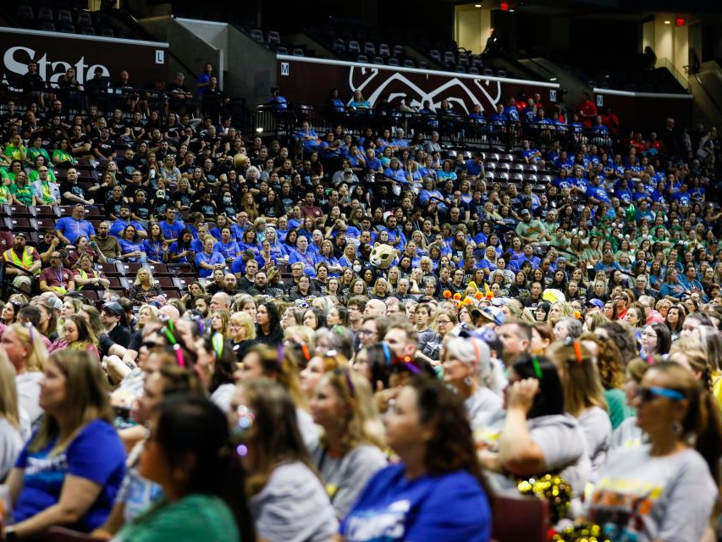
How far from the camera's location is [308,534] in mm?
3593

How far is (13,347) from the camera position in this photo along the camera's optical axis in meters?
6.16

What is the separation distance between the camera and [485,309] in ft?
31.9

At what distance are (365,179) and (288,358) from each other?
14101mm

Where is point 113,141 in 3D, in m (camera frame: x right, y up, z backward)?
(-3.76, 1.98, -17.29)

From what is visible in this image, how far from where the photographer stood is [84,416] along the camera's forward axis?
14.0ft

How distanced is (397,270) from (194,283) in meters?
2.81

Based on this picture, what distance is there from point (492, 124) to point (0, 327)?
51.1 ft

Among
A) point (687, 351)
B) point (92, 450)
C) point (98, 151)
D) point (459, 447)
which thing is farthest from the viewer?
point (98, 151)

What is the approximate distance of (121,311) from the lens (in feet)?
30.4

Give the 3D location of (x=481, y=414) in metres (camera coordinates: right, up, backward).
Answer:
(0.53, -0.63, -5.01)

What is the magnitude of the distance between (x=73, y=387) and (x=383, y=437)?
1.18m

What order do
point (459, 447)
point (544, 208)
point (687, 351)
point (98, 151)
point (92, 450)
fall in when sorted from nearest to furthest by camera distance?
point (459, 447), point (92, 450), point (687, 351), point (98, 151), point (544, 208)

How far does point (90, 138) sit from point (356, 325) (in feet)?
26.0

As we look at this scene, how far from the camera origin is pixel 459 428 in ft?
11.1

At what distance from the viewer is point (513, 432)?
4246 millimetres

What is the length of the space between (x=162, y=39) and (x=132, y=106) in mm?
4633

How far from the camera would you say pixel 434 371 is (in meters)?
6.34

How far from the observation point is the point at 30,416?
5.75 m

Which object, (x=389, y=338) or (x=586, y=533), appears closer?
(x=586, y=533)

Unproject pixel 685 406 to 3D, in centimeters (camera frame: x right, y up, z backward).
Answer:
(111, -46, -387)

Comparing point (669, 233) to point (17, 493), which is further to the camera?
point (669, 233)

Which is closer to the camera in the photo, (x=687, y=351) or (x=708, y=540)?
(x=708, y=540)
